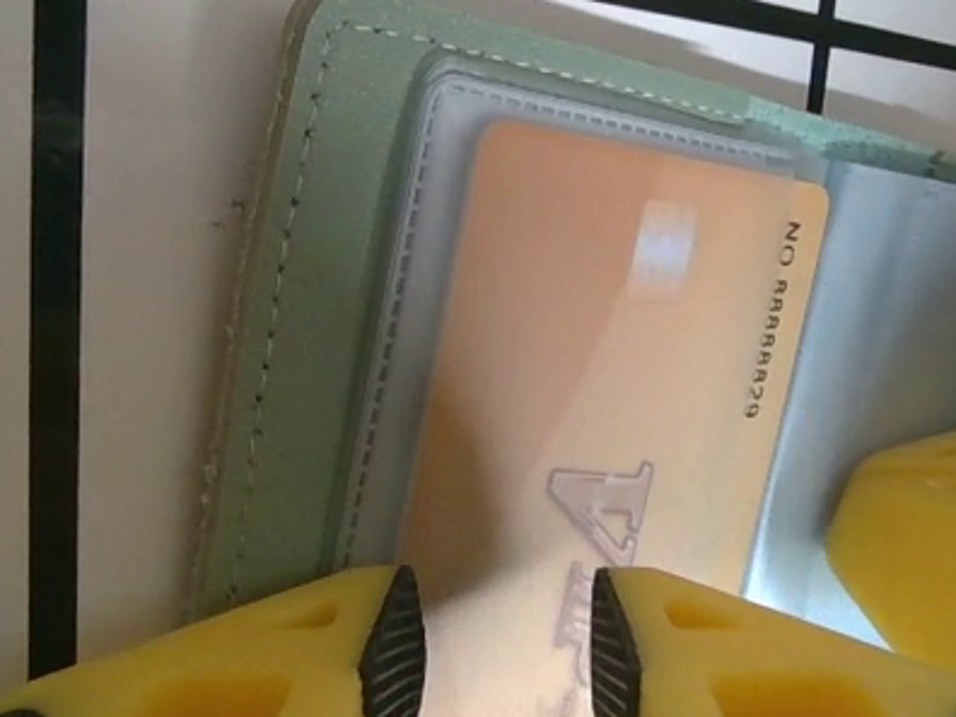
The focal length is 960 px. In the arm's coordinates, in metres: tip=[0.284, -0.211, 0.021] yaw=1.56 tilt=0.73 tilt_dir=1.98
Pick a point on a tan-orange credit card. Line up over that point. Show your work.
Tan-orange credit card: at (599, 377)
Where the gripper would land: (463, 583)
Error right in the image ≈ 0.018 m
Error up in the image ≈ 0.019 m
Image right, in the arm's axes = (cos(yaw), sin(yaw)) = (cos(1.56), sin(1.56)) = (0.011, 1.000)
Image up, in the arm's axes = (-sin(yaw), cos(yaw)) = (-1.000, 0.011)
Move = error right · image right + error up · image up = 0.018 · (0.011, 1.000) + 0.019 · (-1.000, 0.011) = (-0.019, 0.018) m
New position = tip + move = (0.284, -0.211) + (-0.019, 0.018) = (0.265, -0.193) m
Distance to move = √((-0.019)² + 0.018²) = 0.026 m
Already lined up (within 0.02 m)? 0.026 ≥ 0.02, so no
